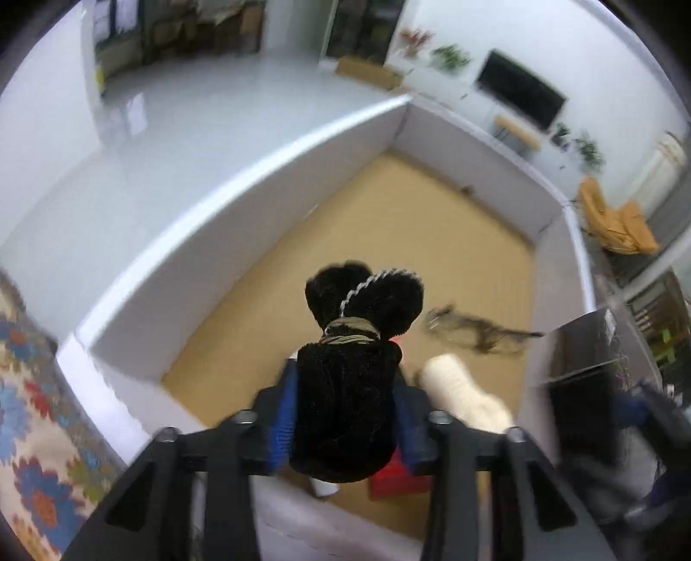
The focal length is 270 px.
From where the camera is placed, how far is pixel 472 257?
0.288 metres

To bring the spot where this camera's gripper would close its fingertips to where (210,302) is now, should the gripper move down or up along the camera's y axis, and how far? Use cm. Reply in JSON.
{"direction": "up", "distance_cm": 3.3}

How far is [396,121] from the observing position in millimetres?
328

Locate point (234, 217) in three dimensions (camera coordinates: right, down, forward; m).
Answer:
(-0.073, -0.058, 0.170)

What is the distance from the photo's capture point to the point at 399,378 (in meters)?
0.098

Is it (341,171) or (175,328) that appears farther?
(341,171)

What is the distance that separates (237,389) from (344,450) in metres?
0.121

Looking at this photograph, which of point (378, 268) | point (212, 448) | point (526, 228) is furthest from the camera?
point (526, 228)

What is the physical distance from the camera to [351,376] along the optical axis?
9.4 centimetres

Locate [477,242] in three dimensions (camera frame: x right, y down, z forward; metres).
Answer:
(0.179, -0.074, 0.304)

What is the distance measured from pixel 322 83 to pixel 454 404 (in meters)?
2.682

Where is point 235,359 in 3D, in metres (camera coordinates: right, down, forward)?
(-0.078, 0.045, 0.186)

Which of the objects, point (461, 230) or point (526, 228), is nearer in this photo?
point (461, 230)

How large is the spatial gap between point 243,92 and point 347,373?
2.313m

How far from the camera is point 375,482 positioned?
0.160 m

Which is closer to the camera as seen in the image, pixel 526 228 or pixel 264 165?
pixel 264 165

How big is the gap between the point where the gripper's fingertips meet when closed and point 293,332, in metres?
0.084

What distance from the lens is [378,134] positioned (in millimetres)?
298

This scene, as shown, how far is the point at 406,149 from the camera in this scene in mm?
378

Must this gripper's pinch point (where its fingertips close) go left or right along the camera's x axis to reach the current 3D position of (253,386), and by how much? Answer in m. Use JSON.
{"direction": "left", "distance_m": 0.062}

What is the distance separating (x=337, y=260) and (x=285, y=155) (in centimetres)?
10.7

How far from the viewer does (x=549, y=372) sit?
19.3cm

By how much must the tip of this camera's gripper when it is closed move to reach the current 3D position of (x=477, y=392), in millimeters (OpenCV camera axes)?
(86, 22, 10)

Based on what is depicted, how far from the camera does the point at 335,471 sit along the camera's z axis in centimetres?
8.4

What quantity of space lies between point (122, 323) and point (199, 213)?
8.5 centimetres

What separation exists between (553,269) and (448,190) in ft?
0.629

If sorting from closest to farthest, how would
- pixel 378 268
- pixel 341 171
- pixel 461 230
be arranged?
pixel 378 268 < pixel 341 171 < pixel 461 230
